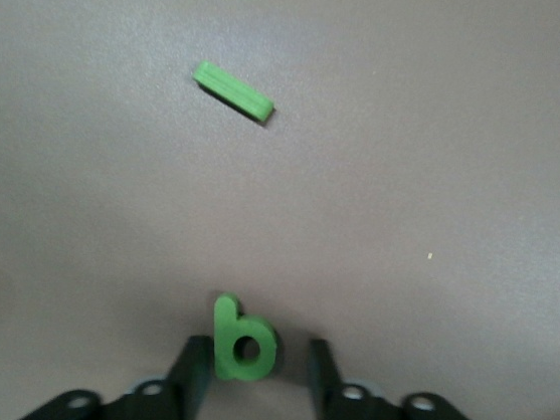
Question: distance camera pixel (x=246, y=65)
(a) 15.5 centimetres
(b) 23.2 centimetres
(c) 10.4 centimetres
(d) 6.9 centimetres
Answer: a

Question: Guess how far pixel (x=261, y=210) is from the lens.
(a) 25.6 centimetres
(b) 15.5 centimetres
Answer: b

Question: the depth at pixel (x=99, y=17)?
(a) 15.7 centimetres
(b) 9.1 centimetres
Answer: a

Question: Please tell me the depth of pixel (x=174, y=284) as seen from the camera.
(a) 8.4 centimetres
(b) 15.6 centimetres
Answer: b

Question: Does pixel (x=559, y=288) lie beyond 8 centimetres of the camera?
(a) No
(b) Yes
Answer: b

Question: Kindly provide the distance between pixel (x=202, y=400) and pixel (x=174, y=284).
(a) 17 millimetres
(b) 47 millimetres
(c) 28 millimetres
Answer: b

